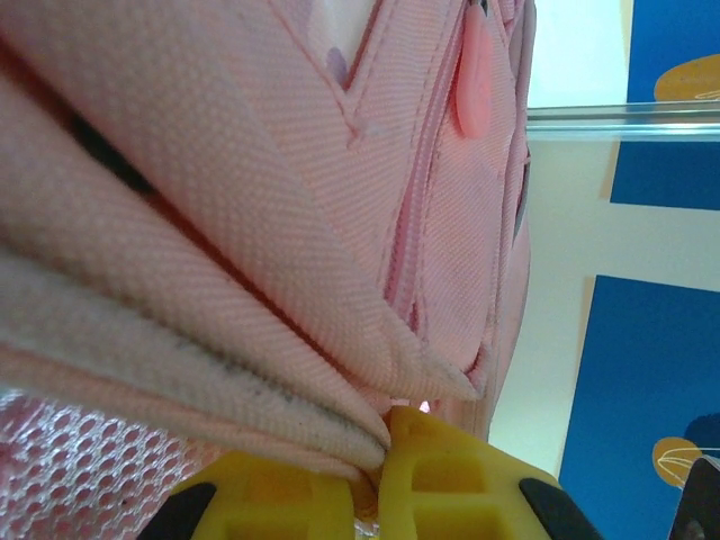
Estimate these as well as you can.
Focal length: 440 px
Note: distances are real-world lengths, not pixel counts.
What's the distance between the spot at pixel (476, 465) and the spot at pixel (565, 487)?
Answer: Around 674 millimeters
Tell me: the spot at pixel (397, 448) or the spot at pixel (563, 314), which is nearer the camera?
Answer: The spot at pixel (397, 448)
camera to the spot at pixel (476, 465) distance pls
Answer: Around 68 millimeters
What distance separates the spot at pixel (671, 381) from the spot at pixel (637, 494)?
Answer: Around 156 millimeters
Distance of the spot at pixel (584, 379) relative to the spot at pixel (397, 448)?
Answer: Around 654 millimeters
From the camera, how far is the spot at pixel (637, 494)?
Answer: Around 580 millimeters
